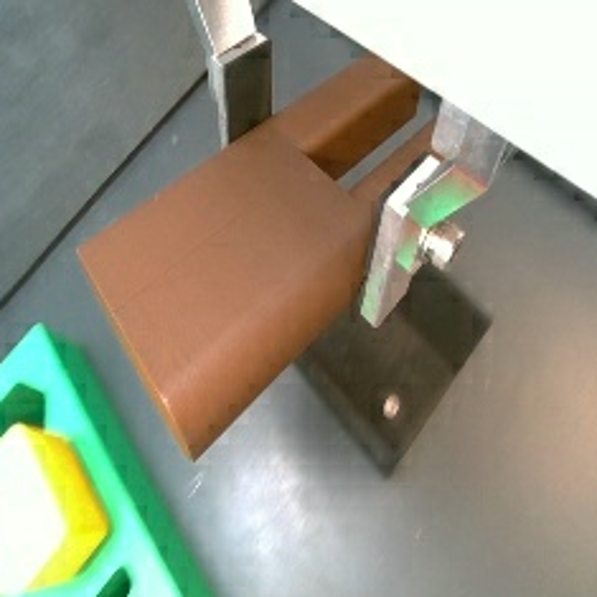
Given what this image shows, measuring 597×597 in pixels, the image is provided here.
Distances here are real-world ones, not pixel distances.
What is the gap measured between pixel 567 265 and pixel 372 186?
23.7 cm

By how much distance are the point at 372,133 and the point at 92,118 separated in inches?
11.99

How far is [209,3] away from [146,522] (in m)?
0.23

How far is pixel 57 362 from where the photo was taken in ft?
0.95

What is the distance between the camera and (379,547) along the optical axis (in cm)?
27.2

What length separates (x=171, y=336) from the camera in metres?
0.11

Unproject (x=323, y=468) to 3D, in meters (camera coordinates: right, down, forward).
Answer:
(0.018, 0.094, 0.291)

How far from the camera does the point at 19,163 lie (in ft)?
1.15

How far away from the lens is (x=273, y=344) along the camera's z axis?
0.12 metres

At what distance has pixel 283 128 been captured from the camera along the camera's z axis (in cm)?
16.6

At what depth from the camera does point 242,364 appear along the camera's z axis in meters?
0.12

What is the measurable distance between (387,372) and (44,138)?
0.34m

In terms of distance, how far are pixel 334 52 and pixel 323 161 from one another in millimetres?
271

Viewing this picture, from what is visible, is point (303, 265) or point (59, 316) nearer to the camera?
point (303, 265)

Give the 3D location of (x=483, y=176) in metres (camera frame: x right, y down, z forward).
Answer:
(0.049, -0.024, 0.108)

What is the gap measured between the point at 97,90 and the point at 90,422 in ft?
0.78

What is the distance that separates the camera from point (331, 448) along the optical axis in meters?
0.29

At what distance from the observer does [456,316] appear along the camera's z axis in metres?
0.28

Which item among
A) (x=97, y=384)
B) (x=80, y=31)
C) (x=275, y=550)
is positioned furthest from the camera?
(x=80, y=31)

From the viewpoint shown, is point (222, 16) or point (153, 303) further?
point (222, 16)

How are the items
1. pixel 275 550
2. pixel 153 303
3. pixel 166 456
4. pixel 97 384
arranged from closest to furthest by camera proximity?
pixel 153 303 → pixel 275 550 → pixel 166 456 → pixel 97 384

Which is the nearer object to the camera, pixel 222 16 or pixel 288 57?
pixel 222 16

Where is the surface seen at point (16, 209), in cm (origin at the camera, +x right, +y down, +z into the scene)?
(-26.1, -6.2, 35.5)
